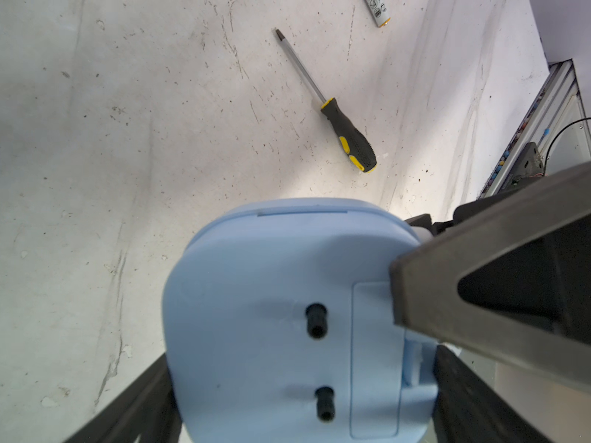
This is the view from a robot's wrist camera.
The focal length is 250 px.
Check which of point column 174, row 67 and the alarm at column 255, row 291 is farther from the camera.

I'd go with point column 174, row 67.

I want to know how far point column 362, row 123 is from the camera.

11.1 inches or so.

How far is the alarm at column 255, row 291 away from point column 561, row 56?

About 29.1 inches apart.

depth of point column 149, row 247

8.4 inches or so.

how far between point column 69, row 124 and point column 149, row 247

Straight line: 3.8 inches.

Judging from the image, how far is point column 174, row 67 from point column 201, row 385?

Looks like 8.5 inches.

What distance is point column 300, row 423 from the camera at?

The camera is 3.2 inches from point column 300, row 423.

